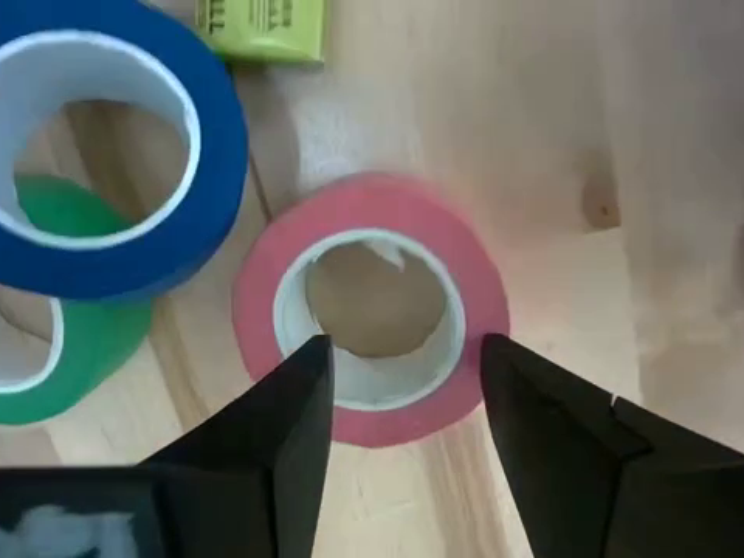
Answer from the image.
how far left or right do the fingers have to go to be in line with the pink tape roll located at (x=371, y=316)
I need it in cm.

1.1 cm left

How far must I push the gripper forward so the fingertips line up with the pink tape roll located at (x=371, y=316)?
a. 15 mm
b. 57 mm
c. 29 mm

c

